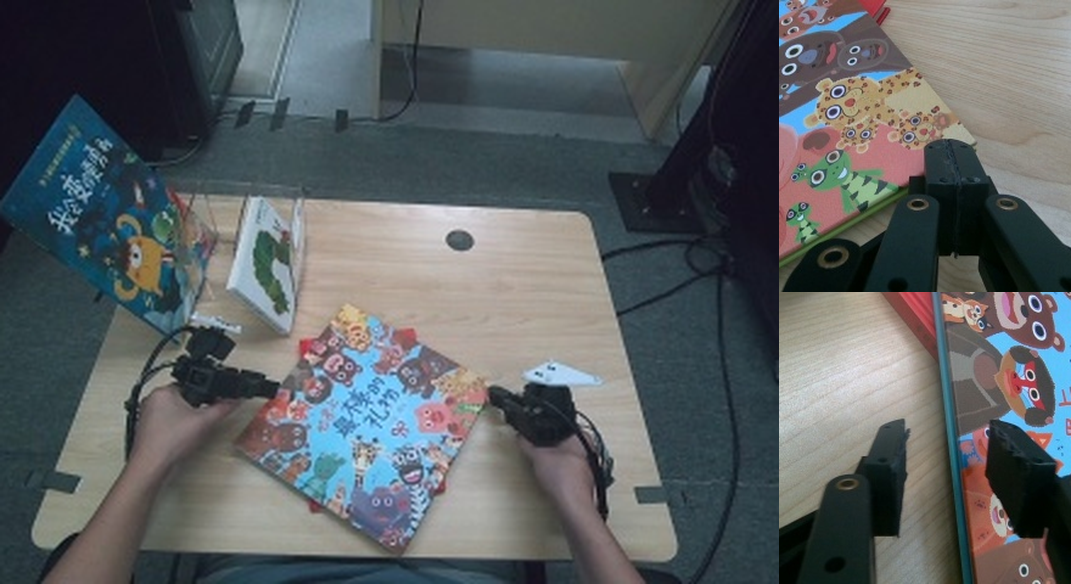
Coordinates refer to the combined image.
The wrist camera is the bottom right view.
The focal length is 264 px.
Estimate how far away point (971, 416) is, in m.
0.116
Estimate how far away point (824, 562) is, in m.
0.048
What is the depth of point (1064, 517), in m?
0.065
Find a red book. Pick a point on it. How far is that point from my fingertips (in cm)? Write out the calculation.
Where the fingertips would meet: pixel (945, 453), depth ≈ 11.2 cm
Red book: pixel (912, 319), depth ≈ 13.3 cm
Forward = object depth − fingertip depth = 13.3 − 11.2 = 2.1 cm
Right of the fingertips ≈ -1.5 cm
Down from the fingertips ≈ -6.6 cm
Straight-line distance = √(forward² + right² + down²) = √(2.1² + (-1.5)² + (-6.6)²) = 7.1 cm
